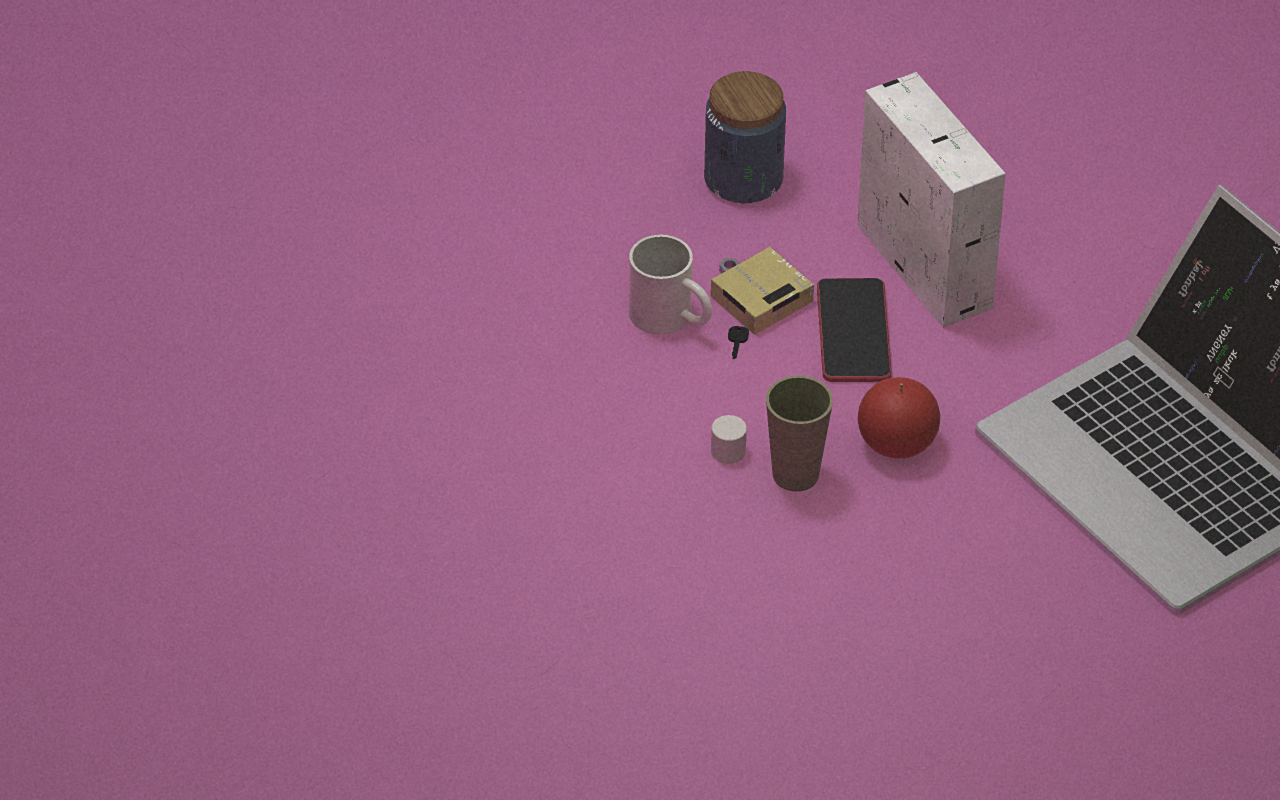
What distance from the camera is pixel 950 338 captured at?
15.150ft

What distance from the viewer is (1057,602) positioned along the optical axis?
14.323 ft

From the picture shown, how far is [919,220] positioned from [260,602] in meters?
0.794

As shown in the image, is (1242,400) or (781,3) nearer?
(1242,400)

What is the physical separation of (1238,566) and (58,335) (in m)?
1.230

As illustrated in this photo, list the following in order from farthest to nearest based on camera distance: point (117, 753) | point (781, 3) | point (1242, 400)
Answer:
point (781, 3)
point (1242, 400)
point (117, 753)

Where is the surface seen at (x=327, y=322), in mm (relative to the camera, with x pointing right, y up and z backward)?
(-324, 80, -4626)

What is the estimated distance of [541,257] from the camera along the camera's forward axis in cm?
469.6

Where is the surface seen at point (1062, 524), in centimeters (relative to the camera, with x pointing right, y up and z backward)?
(42.0, -12.4, -443.8)

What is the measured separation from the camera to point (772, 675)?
429.7cm

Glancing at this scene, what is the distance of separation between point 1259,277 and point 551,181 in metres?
0.778

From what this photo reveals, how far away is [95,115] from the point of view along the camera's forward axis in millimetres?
4843

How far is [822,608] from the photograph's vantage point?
4358mm

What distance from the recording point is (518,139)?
189.86 inches

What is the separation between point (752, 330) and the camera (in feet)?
15.147

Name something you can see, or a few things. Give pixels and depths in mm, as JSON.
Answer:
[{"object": "laptop", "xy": [1172, 420], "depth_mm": 4522}, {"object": "mug", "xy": [664, 286], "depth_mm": 4568}]

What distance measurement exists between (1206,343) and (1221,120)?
405mm

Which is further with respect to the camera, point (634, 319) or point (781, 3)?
point (781, 3)
